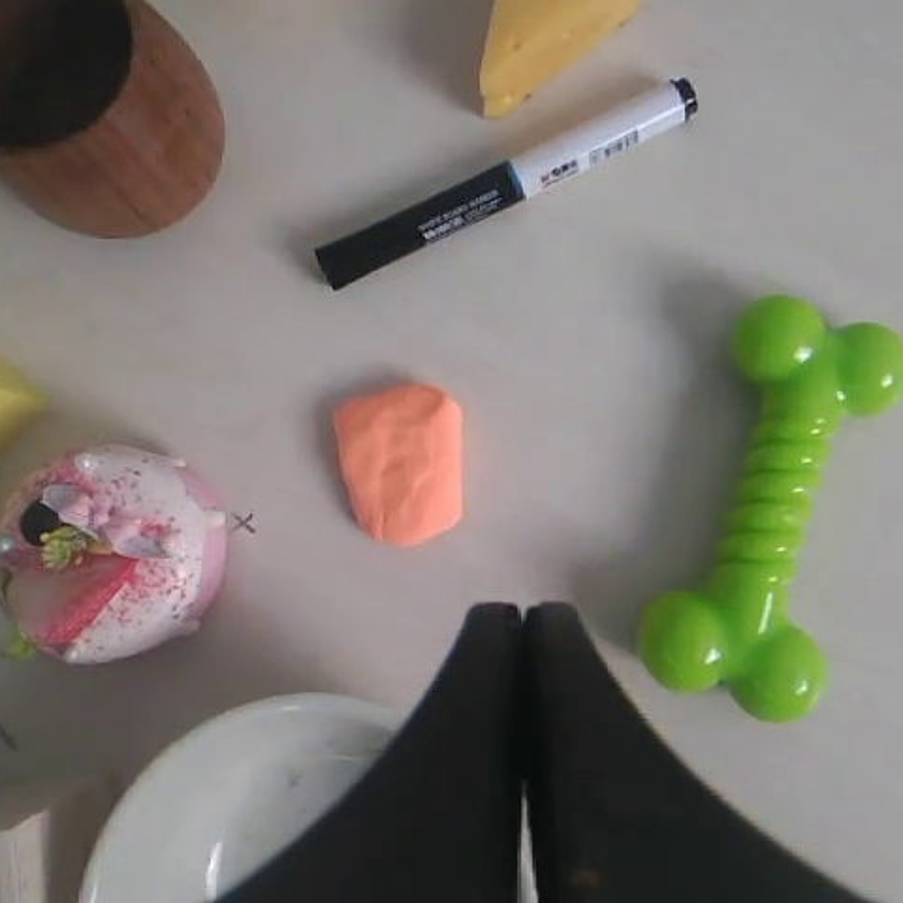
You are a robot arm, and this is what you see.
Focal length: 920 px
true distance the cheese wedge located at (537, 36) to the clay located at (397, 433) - 143 millimetres
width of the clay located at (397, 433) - 41 millimetres
